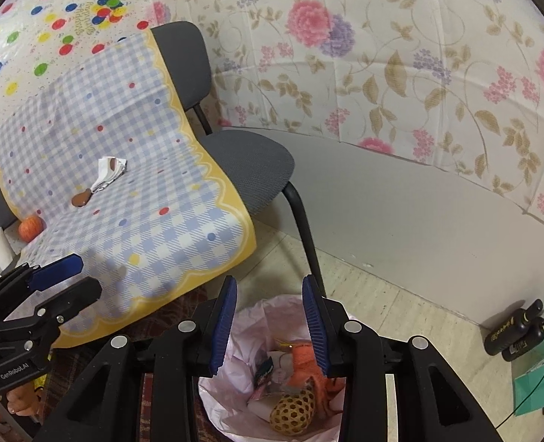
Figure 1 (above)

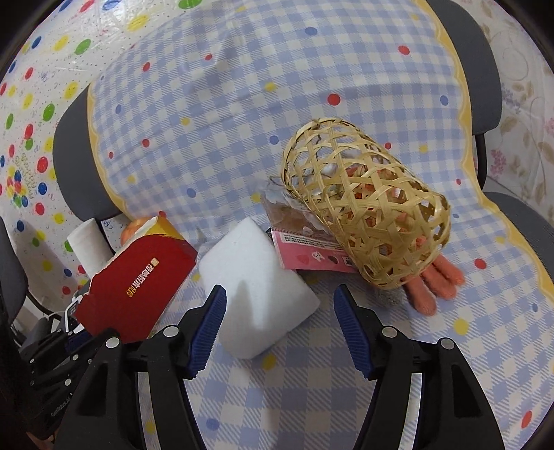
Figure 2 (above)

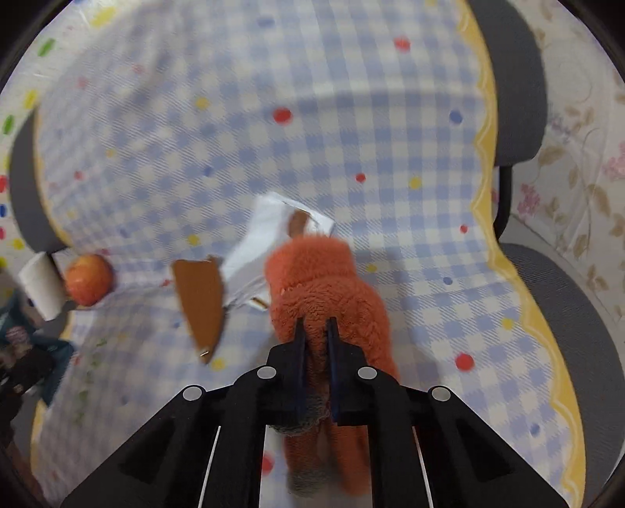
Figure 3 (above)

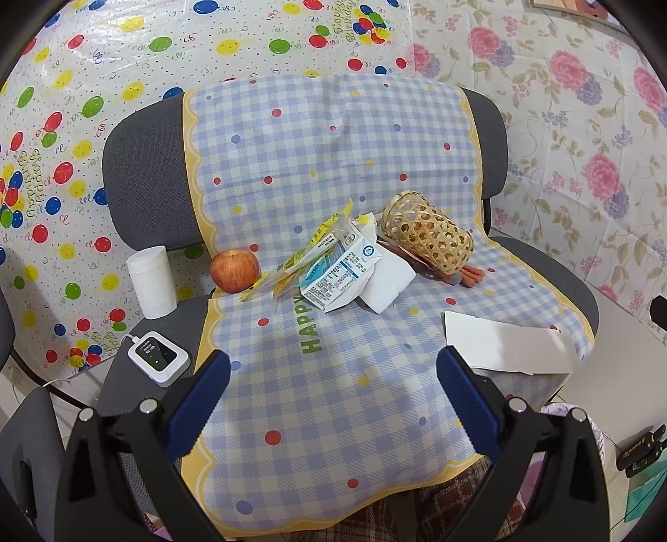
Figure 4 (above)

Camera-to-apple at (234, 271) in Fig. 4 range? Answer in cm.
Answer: The camera is 38.2 cm from the apple at (234, 271) in Fig. 4.
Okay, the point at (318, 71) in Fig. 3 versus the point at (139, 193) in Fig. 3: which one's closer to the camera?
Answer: The point at (318, 71) in Fig. 3 is closer.
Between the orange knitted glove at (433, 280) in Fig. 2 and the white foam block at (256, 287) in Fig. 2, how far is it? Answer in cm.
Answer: They're about 14.1 cm apart.
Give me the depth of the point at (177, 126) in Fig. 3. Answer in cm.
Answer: Around 16.8 cm.
